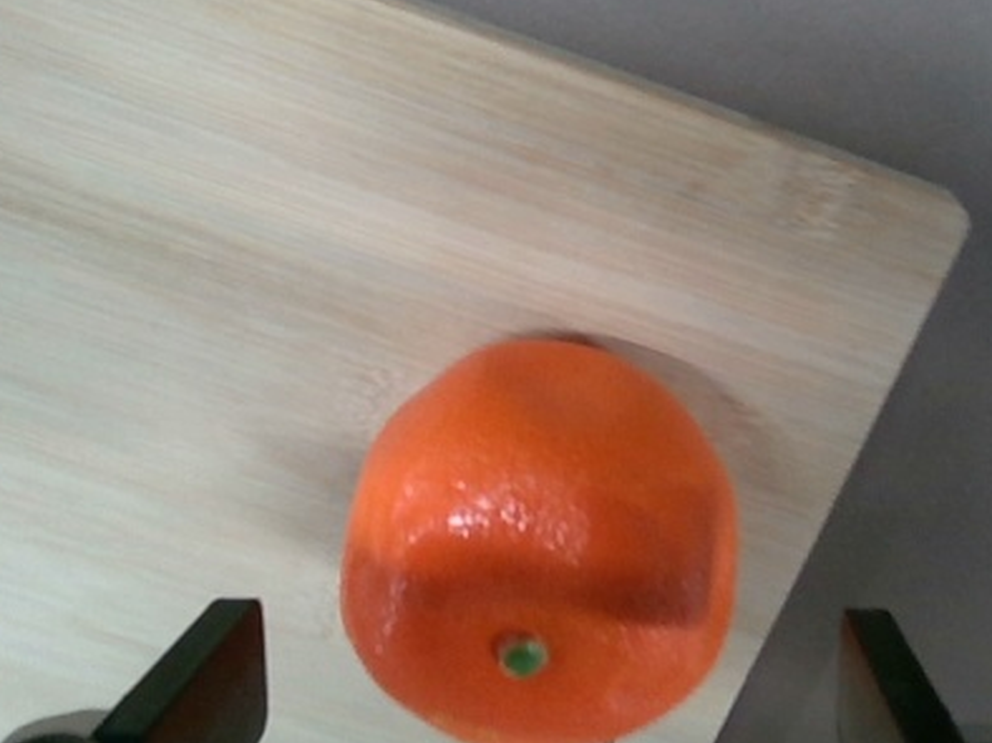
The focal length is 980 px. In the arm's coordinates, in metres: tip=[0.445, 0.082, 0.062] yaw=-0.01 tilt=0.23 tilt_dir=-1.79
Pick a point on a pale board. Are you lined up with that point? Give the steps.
Pale board: pixel (162, 195)
Going straight down, the gripper lands at: (553, 659)
Error right in the image ≈ -0.083 m
Error up in the image ≈ 0.069 m
Image right, in the arm's axes = (cos(yaw), sin(yaw)) = (cos(-0.01), sin(-0.01)) = (1.000, -0.010)
Image up, in the arm's axes = (-sin(yaw), cos(yaw)) = (0.010, 1.000)
Move = error right × image right + error up × image up = -0.083 × (1.000, -0.010) + 0.069 × (0.010, 1.000) = (-0.082, 0.070) m
Target = tip + move = (0.445, 0.082) + (-0.082, 0.070) = (0.363, 0.152) m
Length of the move = √((-0.082)² + 0.070²) = 0.108 m
Lined up (within 0.02 m)? 0.108 ≥ 0.02, so no
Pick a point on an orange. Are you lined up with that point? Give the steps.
Orange: pixel (537, 590)
Going straight down, the gripper lands at: (553, 659)
Error right in the image ≈ -0.002 m
Error up in the image ≈ 0.013 m
Image right, in the arm's axes = (cos(yaw), sin(yaw)) = (cos(-0.01), sin(-0.01)) = (1.000, -0.010)
Image up, in the arm's axes = (-sin(yaw), cos(yaw)) = (0.010, 1.000)
Move = error right × image right + error up × image up = -0.002 × (1.000, -0.010) + 0.013 × (0.010, 1.000) = (-0.002, 0.013) m
Target = tip + move = (0.445, 0.082) + (-0.002, 0.013) = (0.443, 0.095) m
Length of the move = √((-0.002)² + 0.013²) = 0.013 m
Lined up (within 0.02 m)? 0.013 < 0.02, so yes
